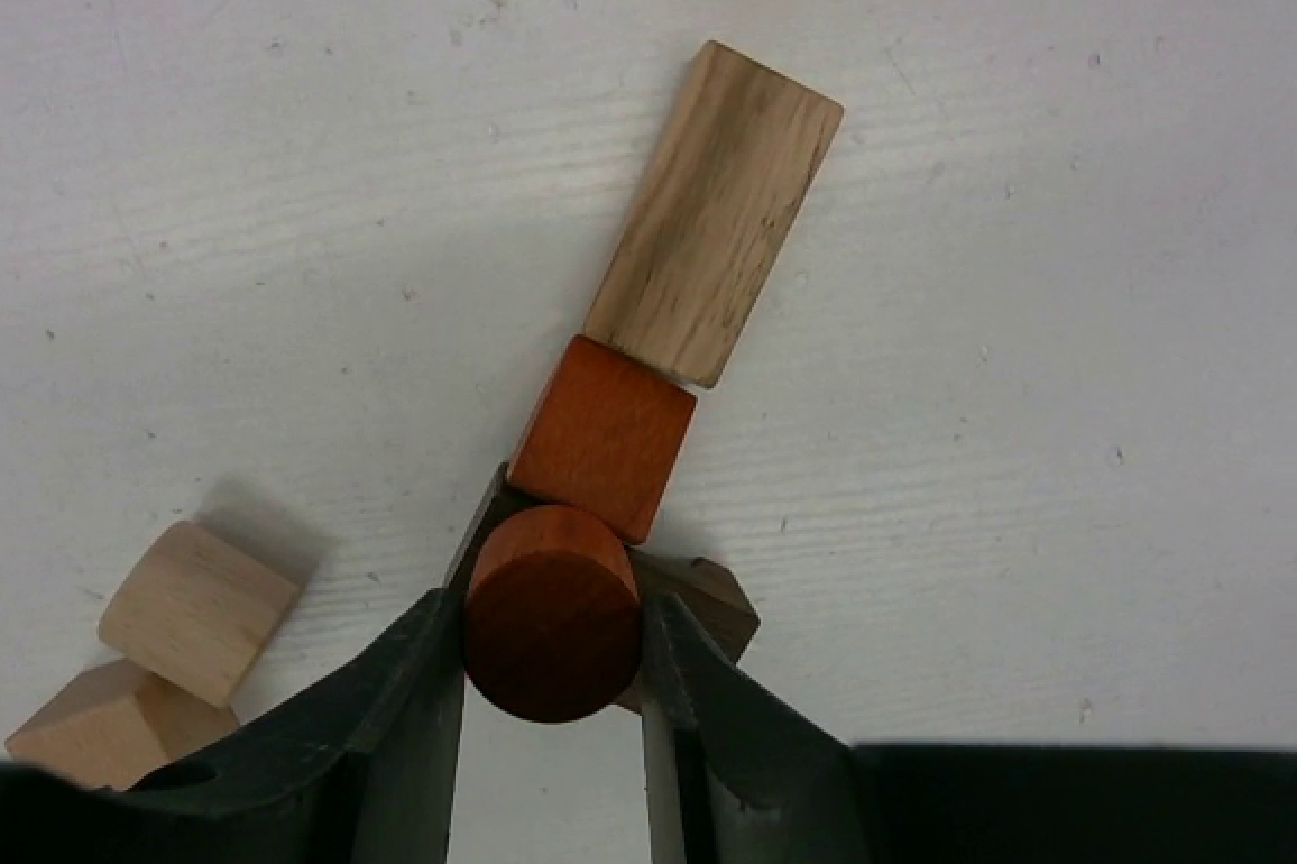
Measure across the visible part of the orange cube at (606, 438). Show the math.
Physical size ≈ 3.1 cm
Endpoints: (537, 406), (672, 470)
Apparent size = √((672 − 537)² + (470 − 406)²) = 149 px
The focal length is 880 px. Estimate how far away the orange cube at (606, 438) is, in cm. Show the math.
Distance from the camera = focal length × physical size ÷ apparent size = 880 × 3.1 ÷ 149 = 18.3 cm
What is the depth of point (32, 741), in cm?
17.6
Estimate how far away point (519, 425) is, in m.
0.194
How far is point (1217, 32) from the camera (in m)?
0.179
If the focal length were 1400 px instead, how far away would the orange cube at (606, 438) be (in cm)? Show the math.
Distance from the camera = focal length × physical size ÷ apparent size = 1400 × 3.1 ÷ 149 = 29.1 cm
